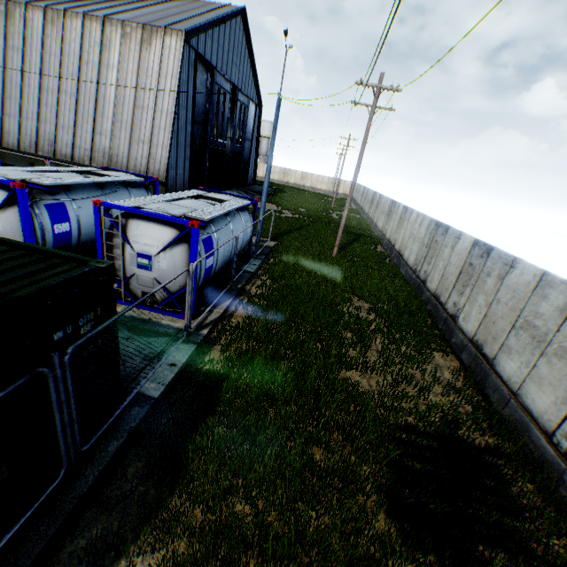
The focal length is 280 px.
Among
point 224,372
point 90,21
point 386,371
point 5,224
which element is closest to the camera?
point 224,372

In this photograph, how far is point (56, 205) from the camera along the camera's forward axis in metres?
9.20

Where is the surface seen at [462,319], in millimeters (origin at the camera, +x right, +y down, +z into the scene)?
(6312, 1269, 10023)

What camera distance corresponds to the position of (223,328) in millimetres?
8789

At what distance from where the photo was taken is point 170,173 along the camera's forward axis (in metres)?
21.5

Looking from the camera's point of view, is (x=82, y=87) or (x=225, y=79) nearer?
(x=82, y=87)

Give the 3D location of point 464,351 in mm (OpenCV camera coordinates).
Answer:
(5996, 2243, 9383)

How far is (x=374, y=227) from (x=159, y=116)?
830 inches

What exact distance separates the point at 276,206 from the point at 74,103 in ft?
64.2

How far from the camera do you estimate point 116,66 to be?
19562mm

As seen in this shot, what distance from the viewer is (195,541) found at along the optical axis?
3725mm

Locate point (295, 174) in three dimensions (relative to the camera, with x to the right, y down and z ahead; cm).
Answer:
(266, -2418, 6316)

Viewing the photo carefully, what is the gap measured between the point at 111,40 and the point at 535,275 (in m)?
27.3

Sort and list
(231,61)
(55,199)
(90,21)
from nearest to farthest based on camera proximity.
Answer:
(55,199)
(90,21)
(231,61)

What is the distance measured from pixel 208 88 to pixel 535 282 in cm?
2832

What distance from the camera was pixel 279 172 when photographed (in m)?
63.5

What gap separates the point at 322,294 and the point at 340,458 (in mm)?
7166

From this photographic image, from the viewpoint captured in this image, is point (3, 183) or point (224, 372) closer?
point (224, 372)

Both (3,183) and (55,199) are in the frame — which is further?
(55,199)

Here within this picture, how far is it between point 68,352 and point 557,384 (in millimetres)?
9017

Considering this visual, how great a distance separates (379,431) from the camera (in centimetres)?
597

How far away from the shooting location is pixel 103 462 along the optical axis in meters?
4.58

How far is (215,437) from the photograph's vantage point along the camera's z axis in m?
5.17
